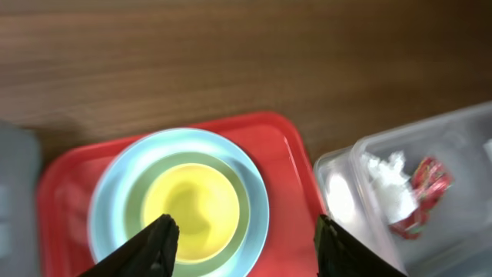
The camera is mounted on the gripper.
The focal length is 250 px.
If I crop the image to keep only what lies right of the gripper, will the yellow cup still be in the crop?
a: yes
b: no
b
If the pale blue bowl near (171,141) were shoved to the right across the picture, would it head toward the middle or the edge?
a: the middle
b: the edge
a
